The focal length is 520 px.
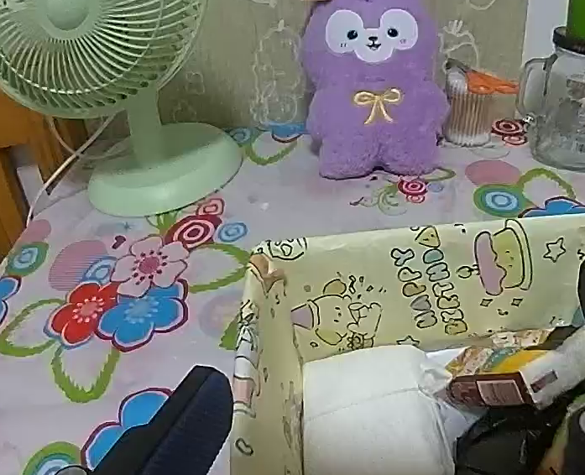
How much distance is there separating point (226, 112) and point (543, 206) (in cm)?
38.7

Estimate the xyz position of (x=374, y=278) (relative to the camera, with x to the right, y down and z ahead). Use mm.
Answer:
(41, 21, 259)

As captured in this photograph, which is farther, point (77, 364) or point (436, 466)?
point (77, 364)

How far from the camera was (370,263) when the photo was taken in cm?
25.6

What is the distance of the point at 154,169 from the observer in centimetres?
50.8

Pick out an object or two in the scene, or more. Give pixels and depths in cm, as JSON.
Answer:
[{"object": "purple plush bunny", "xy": [373, 75], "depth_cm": 45.8}, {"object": "white soft pack", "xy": [372, 427], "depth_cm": 23.1}, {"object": "cotton-swab cup", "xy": [470, 112], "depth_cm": 50.7}, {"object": "green desk fan", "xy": [86, 7], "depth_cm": 33.3}]

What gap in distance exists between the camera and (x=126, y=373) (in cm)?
32.8

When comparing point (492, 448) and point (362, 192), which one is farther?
point (362, 192)

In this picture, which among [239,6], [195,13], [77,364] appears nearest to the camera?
[77,364]

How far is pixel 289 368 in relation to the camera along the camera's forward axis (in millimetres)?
255

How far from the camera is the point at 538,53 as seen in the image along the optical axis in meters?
0.54

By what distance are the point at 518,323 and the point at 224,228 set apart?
0.867 feet

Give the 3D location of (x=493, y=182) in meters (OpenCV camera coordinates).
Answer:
(0.190, -0.053, 0.461)

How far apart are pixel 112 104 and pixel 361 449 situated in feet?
1.11

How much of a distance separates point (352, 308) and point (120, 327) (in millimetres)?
190

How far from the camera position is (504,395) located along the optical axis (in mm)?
213

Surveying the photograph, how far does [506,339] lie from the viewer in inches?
10.43

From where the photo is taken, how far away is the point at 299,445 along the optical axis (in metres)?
0.23
